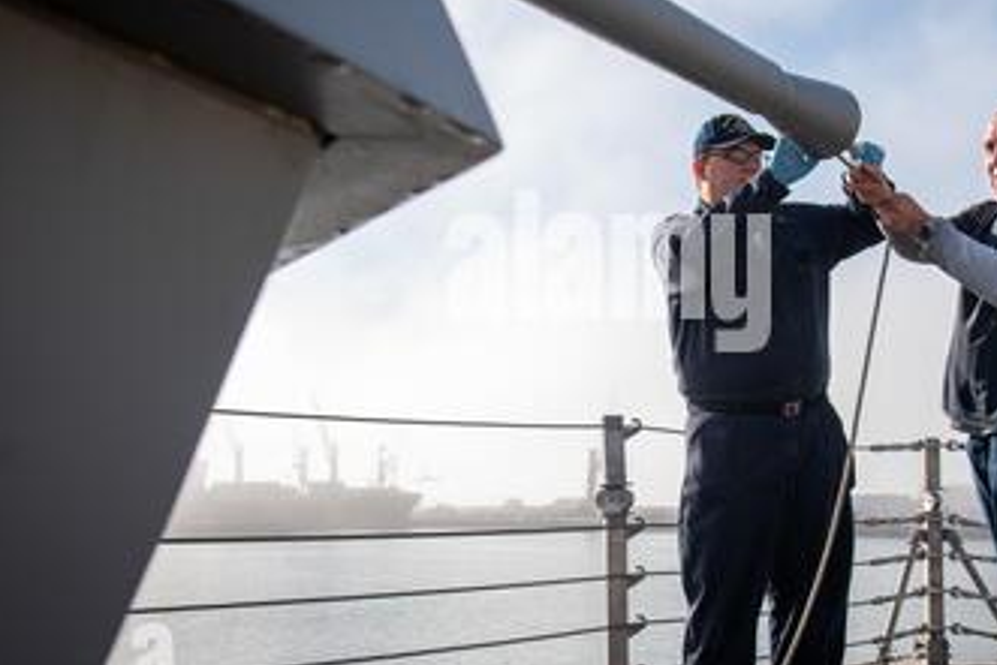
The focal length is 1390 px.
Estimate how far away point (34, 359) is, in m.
1.78
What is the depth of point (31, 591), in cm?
179.1
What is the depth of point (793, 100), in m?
2.72
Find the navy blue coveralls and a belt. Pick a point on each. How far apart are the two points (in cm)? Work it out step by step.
Navy blue coveralls: at (763, 461), depth ≈ 353.5 cm
Belt: at (757, 407), depth ≈ 360.1 cm
Difference in the image plane ≈ 13.3 cm
Depth difference = 360.1 − 353.5 = 6.6 cm
Straight-line distance = √(difference in the image plane² + depth difference²) = √(13.3² + 6.6²) = 14.8 cm
